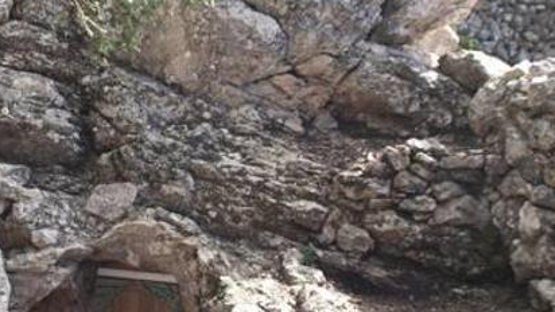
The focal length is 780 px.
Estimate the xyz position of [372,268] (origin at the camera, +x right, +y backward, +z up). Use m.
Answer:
(0.76, -6.45, -0.91)

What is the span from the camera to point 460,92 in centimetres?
729

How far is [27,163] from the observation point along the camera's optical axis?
21.0 feet

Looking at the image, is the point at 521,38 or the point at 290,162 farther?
the point at 521,38

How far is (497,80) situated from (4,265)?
14.2 ft

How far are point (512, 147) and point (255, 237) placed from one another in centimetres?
213

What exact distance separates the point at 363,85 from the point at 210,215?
6.34 ft

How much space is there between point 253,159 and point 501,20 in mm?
5716

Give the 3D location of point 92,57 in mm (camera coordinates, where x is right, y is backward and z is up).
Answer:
(-1607, -6641, 862)

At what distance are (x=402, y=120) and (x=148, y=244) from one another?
2586mm

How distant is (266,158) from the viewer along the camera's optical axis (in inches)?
269

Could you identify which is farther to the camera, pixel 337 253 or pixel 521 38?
pixel 521 38

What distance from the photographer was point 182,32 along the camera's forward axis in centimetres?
691

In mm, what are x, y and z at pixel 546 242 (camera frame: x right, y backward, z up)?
(1941, -5978, -638)

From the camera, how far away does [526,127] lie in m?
6.24

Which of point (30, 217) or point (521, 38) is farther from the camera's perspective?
point (521, 38)

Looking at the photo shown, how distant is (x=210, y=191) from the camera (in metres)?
6.58

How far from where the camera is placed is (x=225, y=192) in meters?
6.59

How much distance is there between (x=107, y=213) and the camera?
636 centimetres

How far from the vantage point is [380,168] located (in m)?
6.65

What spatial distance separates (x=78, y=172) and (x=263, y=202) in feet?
5.27
